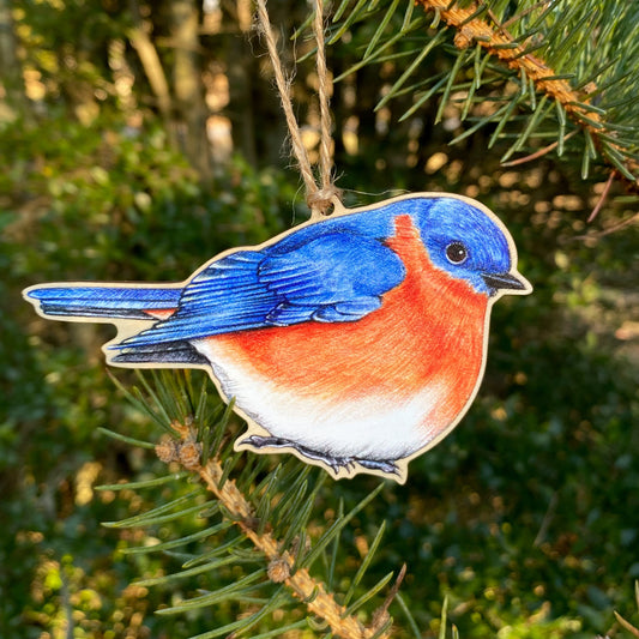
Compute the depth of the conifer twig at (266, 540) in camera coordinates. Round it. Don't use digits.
seventeen centimetres

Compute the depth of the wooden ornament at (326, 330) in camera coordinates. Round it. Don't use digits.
eighteen centimetres

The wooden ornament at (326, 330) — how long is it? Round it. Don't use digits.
ten centimetres

